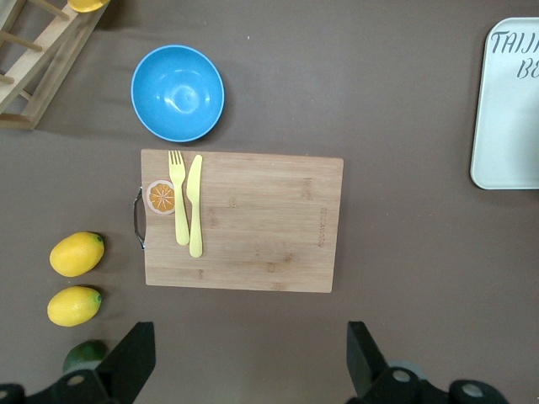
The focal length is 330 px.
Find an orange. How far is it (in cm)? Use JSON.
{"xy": [160, 193], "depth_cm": 53.7}
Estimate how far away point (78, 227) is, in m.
0.56
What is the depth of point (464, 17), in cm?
50.4
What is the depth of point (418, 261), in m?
0.58
